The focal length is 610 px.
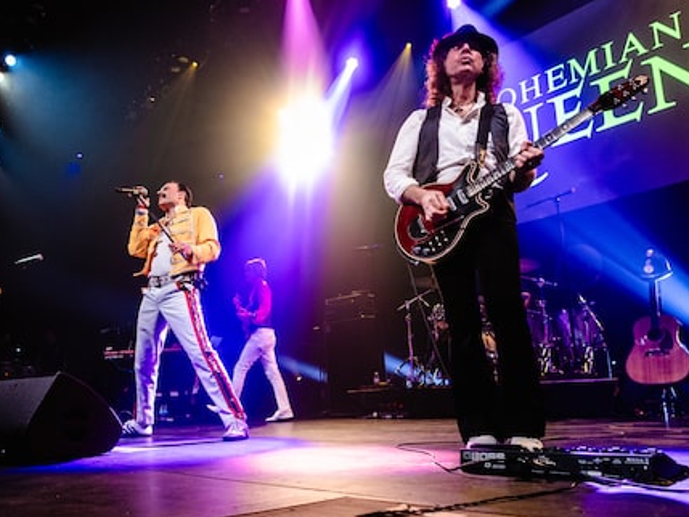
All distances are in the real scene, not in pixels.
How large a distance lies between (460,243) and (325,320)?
6.04m

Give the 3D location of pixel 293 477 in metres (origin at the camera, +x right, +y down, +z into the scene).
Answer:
(-0.24, 1.00, 2.70)

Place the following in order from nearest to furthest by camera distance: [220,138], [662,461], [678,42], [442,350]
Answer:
[662,461] → [678,42] → [442,350] → [220,138]

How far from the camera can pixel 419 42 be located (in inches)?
376

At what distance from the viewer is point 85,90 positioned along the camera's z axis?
9.34 m

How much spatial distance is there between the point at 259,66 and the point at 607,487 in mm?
8610

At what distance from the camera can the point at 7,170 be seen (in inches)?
465

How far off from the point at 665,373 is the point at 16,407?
19.4 feet

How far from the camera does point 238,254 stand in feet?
35.0

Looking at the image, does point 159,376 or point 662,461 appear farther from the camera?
point 159,376

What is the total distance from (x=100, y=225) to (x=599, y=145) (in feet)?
27.7

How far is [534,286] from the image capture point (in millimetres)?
8316

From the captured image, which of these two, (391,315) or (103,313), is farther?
(103,313)

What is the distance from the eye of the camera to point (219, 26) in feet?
28.3

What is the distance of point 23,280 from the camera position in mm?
11366

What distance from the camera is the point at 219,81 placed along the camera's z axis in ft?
32.2

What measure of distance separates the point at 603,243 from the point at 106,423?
6810 mm

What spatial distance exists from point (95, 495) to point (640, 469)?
6.66 ft

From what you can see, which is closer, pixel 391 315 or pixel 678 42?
pixel 678 42

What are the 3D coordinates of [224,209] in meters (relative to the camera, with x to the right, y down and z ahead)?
(-2.20, -0.89, 10.79)

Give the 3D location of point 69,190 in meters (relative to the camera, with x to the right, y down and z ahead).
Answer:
(-5.51, -1.40, 11.52)

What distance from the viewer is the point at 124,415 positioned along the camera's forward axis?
31.7 feet

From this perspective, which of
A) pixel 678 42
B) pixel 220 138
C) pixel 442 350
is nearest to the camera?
pixel 678 42
